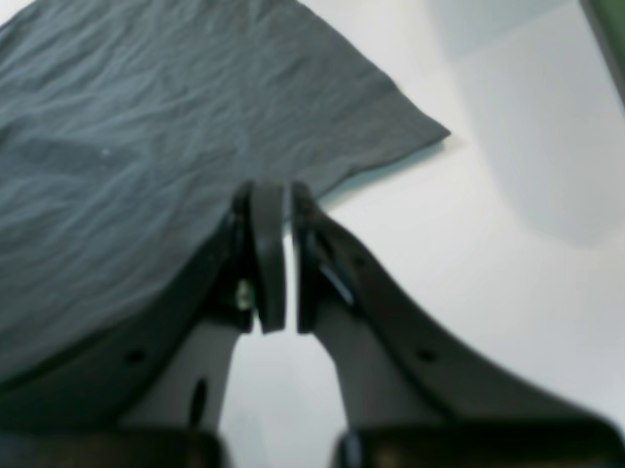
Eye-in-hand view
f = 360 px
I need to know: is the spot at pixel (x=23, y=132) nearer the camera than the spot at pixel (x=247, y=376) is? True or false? false
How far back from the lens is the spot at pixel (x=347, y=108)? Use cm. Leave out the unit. 27.9
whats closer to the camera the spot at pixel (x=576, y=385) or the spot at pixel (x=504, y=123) spot at pixel (x=576, y=385)
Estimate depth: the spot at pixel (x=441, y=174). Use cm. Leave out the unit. 25.1
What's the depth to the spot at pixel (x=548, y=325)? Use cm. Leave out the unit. 20.2
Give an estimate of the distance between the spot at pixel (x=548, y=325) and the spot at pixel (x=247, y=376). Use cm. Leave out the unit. 17.0
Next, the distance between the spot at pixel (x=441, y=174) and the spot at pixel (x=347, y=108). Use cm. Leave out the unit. 8.8
